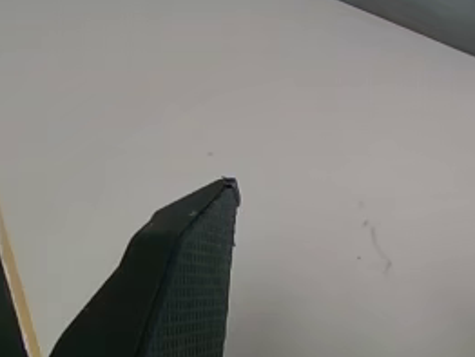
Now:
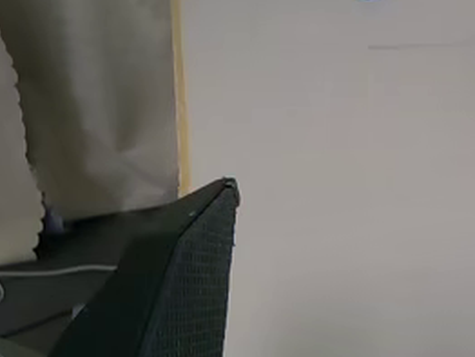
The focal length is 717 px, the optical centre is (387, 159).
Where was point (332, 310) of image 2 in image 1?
[136, 194]
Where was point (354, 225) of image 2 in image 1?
[146, 123]
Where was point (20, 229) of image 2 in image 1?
out of view
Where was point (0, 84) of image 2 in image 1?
out of view
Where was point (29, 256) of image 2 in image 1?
out of view
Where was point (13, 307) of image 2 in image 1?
out of view
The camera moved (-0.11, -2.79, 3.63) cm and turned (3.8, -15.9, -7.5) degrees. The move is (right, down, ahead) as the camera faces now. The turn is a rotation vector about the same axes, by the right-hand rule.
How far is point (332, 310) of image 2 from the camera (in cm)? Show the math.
Same point in image 1: (136, 194)
Lens distortion: small
With the camera's turn undone = (136, 194) rotated by (-3.8, 15.9, 7.5) degrees = (338, 220)
Shift in y = 220 - 310 = -90 px
Pixels from centre = 220 - 159 = 61 px
Depth = (focal length * move down - pixels from centre * move ahead) / shift = (717 * (-2.79) - 61 * 3.63) / (-90) = (-2000.43 - 221.43) / (-90) = -2221.86 / (-90) = 24.7 cm
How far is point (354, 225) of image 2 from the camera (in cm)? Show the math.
Same point in image 1: (146, 123)
Lens distortion: small
With the camera's turn undone = (146, 123) rotated by (-3.8, 15.9, 7.5) degrees = (357, 154)
Shift in y = 154 - 225 = -71 px
Pixels from centre = 154 - 159 = -5 px
Depth = (focal length * move down - pixels from centre * move ahead) / shift = (717 * (-2.79) - (-5) * 3.63) / (-71) = (-2000.43 - (-18.15)) / (-71) = -1982.28 / (-71) = 27.9 cm
